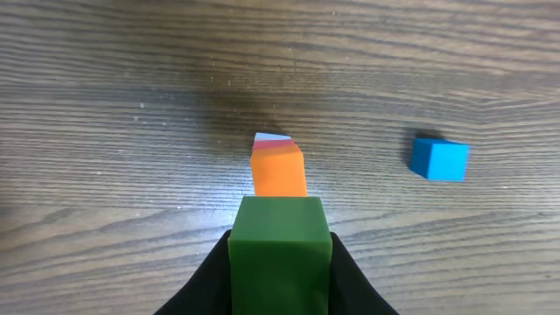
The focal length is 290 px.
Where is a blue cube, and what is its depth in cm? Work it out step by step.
Position in the image: (440, 156)
Edges: (436, 180), (442, 139)
Size in pixels = sqrt((442 - 436)^2 + (180 - 139)^2) = 41 px
Real size: about 2.9 cm
Distance = focal length * real size / size in pixels = 290 * 2.9 / 41 = 20.5 cm
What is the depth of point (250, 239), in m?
0.075
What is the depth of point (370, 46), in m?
0.207
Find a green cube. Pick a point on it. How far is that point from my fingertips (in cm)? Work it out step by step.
Where the fingertips would meet: at (279, 248), depth: about 9.9 cm
Green cube: at (281, 241), depth: about 7.5 cm
Ahead = object depth - fingertip depth = 7.5 - 9.9 = -2.4 cm
Right of the fingertips: about 0.0 cm
Down from the fingertips: about -0.9 cm
Distance = sqrt(ahead^2 + right^2 + down^2) = sqrt((-2.4)^2 + 0.0^2 + (-0.9)^2) = 2.6 cm
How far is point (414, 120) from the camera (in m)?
0.218
